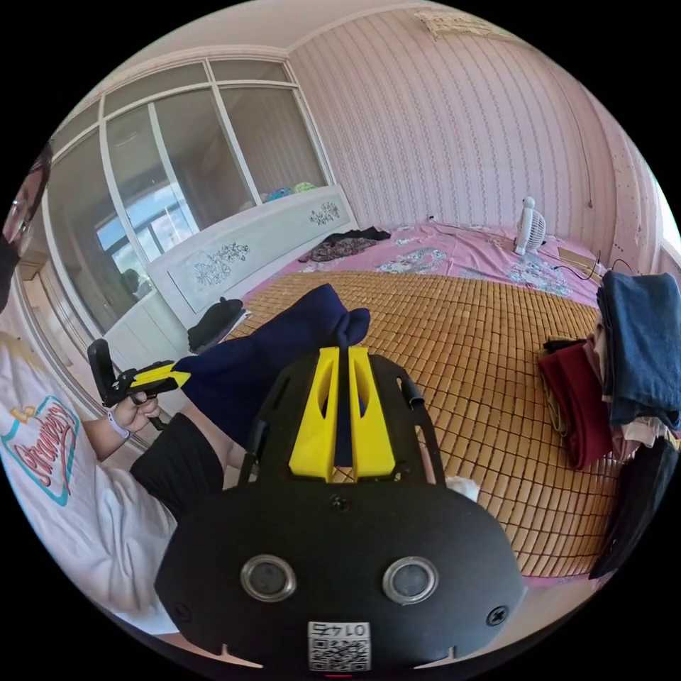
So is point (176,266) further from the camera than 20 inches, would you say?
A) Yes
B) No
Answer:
A
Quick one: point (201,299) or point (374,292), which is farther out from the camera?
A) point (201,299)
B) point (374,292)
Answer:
A
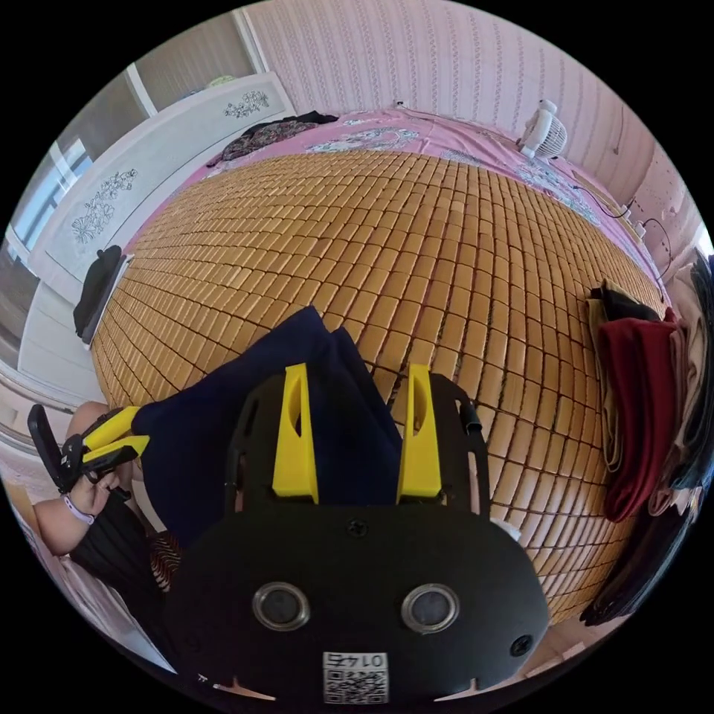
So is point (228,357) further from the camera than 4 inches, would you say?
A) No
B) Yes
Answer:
B
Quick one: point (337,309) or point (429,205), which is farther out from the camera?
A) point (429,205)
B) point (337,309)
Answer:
A
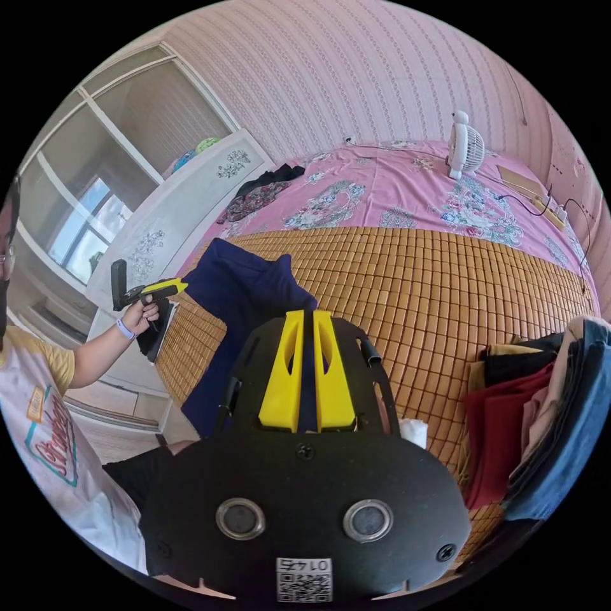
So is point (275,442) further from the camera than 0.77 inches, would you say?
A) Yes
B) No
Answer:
A
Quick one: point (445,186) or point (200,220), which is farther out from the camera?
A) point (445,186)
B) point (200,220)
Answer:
B
